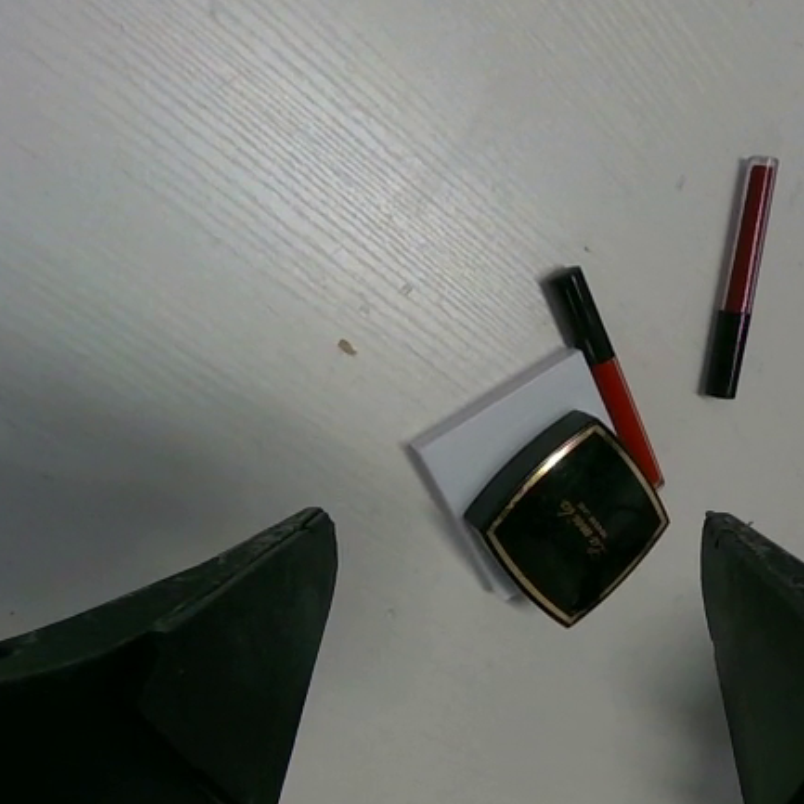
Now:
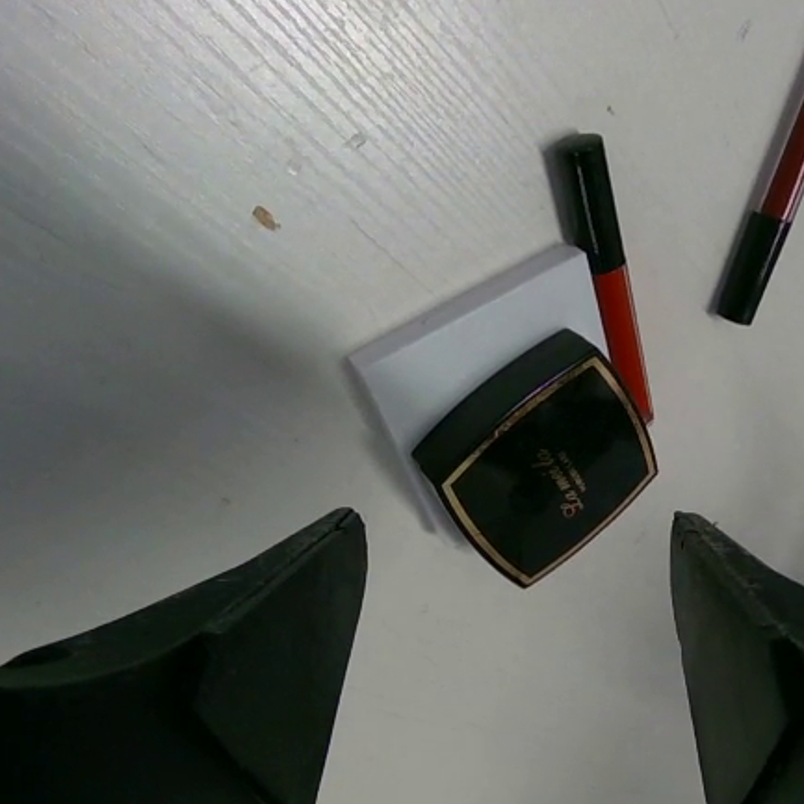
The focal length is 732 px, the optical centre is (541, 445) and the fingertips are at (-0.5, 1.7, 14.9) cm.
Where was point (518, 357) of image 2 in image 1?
[539, 434]
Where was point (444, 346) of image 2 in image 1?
[482, 429]
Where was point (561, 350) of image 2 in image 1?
[570, 422]
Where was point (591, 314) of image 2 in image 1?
[594, 397]
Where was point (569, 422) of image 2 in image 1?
[584, 479]
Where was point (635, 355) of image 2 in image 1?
[637, 429]
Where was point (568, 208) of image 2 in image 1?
[564, 320]
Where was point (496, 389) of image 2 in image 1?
[523, 456]
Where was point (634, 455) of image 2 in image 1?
[645, 507]
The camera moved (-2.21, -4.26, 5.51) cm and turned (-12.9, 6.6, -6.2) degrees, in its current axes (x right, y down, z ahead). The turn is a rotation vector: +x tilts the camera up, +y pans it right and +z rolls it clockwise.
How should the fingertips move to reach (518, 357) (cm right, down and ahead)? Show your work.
Same point in image 1: (539, 434)
Lens distortion: small
With the camera's turn undone = (539, 434) rotated by (12.9, -6.6, 6.2) degrees = (463, 260)
Shift in y = 260 - 357 = -97 px
Pixels from centre = 260 - 445 = -185 px
Depth = (focal length × move down - pixels from centre × move ahead) / shift = (732 × (-4.26) - (-185) × 5.51) / (-97) = (-3118.32 - (-1019.35)) / (-97) = -2098.97 / (-97) = 21.6 cm
Right of the camera = (x - centre x) × depth / focal length = (518 - 541) × 21.6 / 732 = -0.7 cm
Down from the camera = (y - centre y) × depth / focal length = (357 - 445) × 21.6 / 732 = -2.6 cm
From the fingertips = (right, down, depth) - fingertips = (-0.7, -2.6, 21.6) - (-0.5, 1.7, 14.9) = (-0.2, -4.3, 6.7) cm
Is that point where the fingertips would close? no
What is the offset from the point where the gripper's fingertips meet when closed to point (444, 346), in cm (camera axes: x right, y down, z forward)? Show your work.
Same point in image 1: (482, 429)
Lens distortion: small
With the camera's turn undone = (482, 429) rotated by (12.9, -6.6, 6.2) degrees = (404, 247)
Shift in y = 247 - 346 = -99 px
Pixels from centre = 247 - 445 = -198 px
Depth = (focal length × move down - pixels from centre × move ahead) / shift = (732 × (-4.26) - (-198) × 5.51) / (-99) = (-3118.32 - (-1090.98)) / (-99) = -2027.34 / (-99) = 20.5 cm
Right of the camera = (x - centre x) × depth / focal length = (444 - 541) × 20.5 / 732 = -2.7 cm
Down from the camera = (y - centre y) × depth / focal length = (346 - 445) × 20.5 / 732 = -2.8 cm
From the fingertips = (right, down, depth) - fingertips = (-2.7, -2.8, 20.5) - (-0.5, 1.7, 14.9) = (-2.2, -4.5, 5.6) cm
Is that point where the fingertips would close? no
